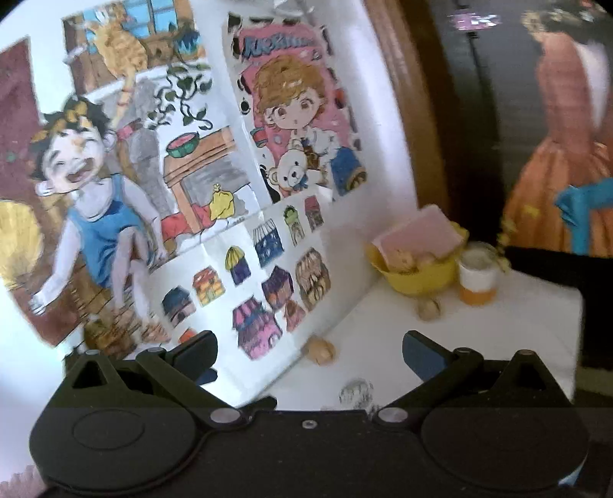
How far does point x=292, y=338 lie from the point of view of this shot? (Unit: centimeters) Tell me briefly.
The camera sees point x=292, y=338 at a depth of 49.8 cm.
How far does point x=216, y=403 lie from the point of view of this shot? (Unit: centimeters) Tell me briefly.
The camera sees point x=216, y=403 at a depth of 6.0 cm.
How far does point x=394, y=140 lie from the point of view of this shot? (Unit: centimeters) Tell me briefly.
The camera sees point x=394, y=140 at a depth of 58.8 cm.
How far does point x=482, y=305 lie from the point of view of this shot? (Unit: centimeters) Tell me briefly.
The camera sees point x=482, y=305 at a depth of 48.8 cm.
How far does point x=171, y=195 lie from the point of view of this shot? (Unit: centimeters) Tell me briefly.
The camera sees point x=171, y=195 at a depth of 32.8 cm.
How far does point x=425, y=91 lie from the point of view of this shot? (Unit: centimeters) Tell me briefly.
The camera sees point x=425, y=91 at a depth of 46.8 cm.
